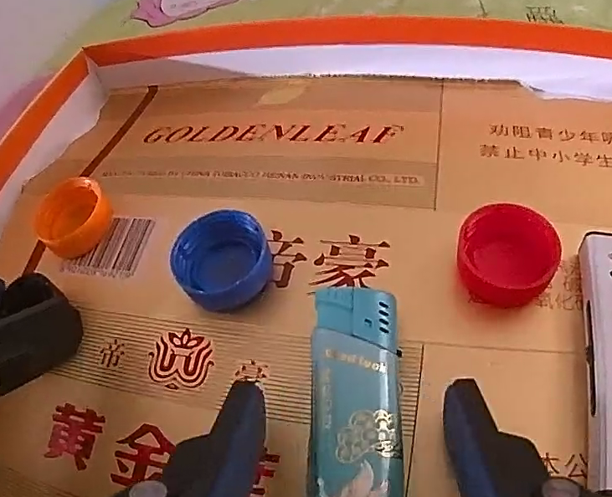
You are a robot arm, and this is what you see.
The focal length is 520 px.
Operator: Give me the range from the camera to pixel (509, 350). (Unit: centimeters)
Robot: 13.2
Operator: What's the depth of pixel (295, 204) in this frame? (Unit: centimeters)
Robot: 18.0
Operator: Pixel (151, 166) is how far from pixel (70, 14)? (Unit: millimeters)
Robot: 265
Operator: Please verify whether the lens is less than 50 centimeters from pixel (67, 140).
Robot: yes
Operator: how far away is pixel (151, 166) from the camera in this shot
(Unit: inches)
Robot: 8.3
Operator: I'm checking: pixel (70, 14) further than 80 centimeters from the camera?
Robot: no
